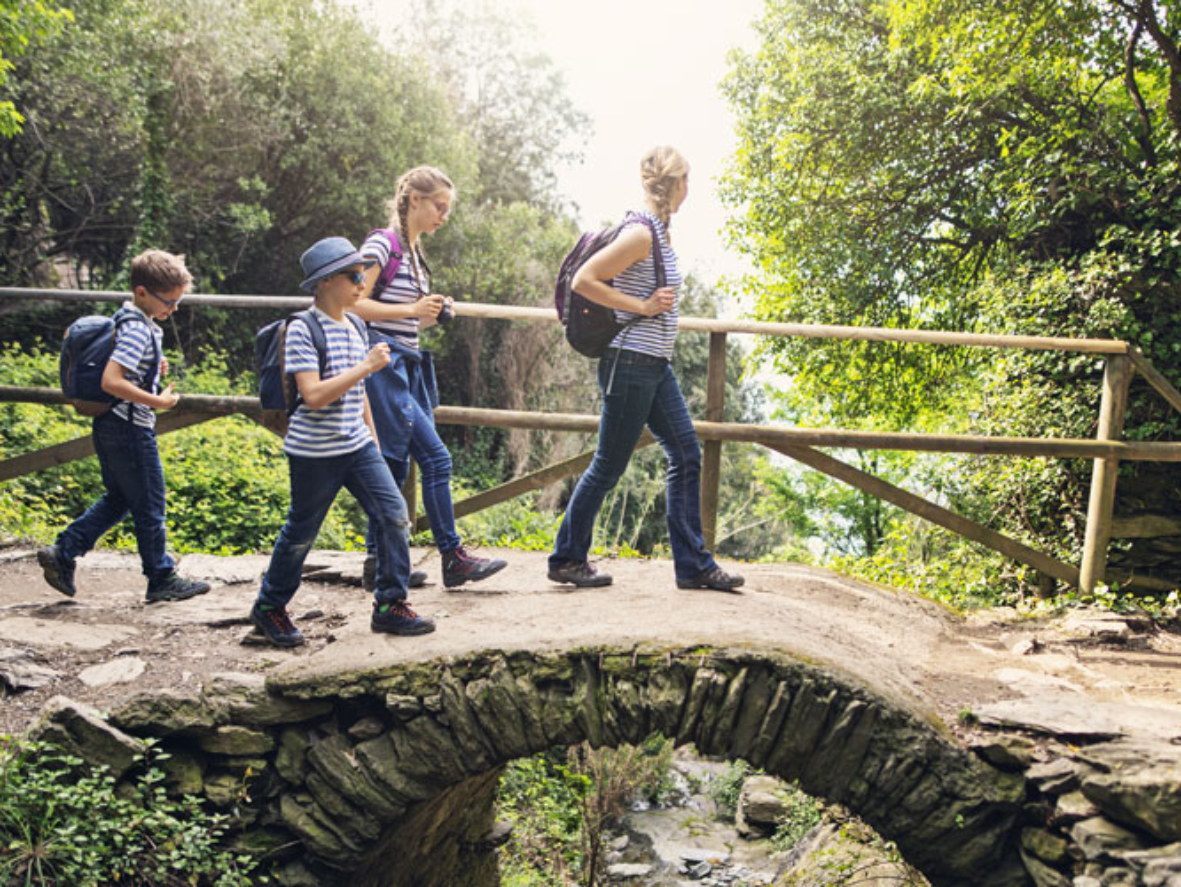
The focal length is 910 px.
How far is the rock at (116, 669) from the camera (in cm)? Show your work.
Endpoints: (82, 682), (146, 662)
Actual size ≈ 26.3 cm
Apparent size = √((146 − 82)² + (682 − 662)²) = 67 px
Distance = focal length × actual size ÷ apparent size = 910 × 26.3 ÷ 67 = 357.2 cm
